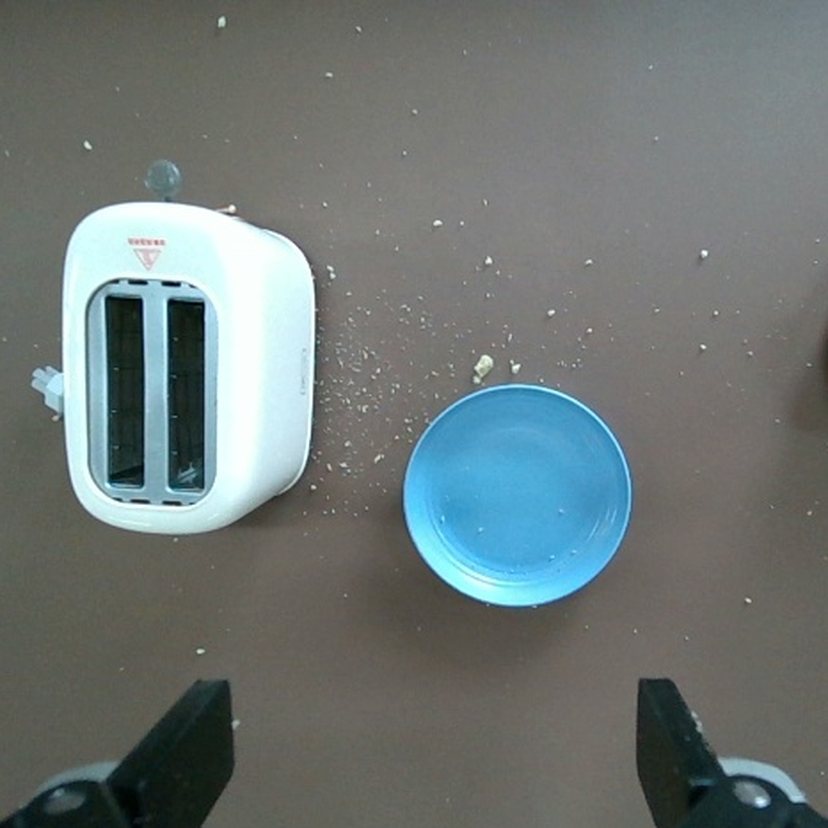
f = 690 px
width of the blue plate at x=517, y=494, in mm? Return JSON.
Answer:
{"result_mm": 198}
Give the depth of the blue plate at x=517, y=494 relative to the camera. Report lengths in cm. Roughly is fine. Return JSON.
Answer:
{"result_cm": 62}
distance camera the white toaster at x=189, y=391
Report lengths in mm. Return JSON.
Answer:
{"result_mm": 471}
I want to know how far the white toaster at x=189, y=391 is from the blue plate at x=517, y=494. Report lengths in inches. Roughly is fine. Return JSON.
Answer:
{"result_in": 11}
